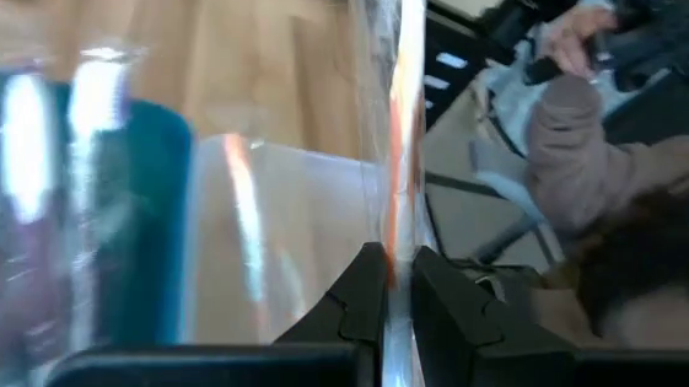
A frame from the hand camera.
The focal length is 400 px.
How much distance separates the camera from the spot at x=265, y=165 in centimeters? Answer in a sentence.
The camera is 19.8 cm from the spot at x=265, y=165.
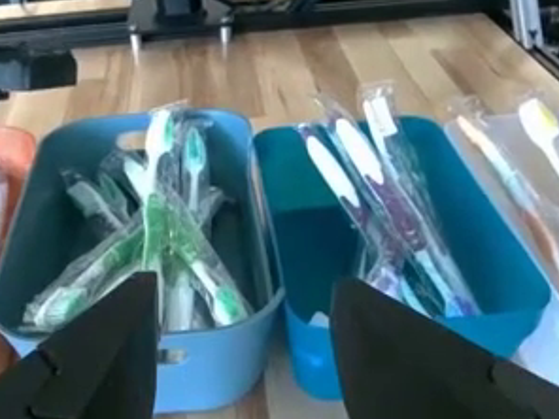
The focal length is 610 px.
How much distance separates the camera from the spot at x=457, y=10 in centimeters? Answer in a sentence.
The camera is 78.0 cm from the spot at x=457, y=10.
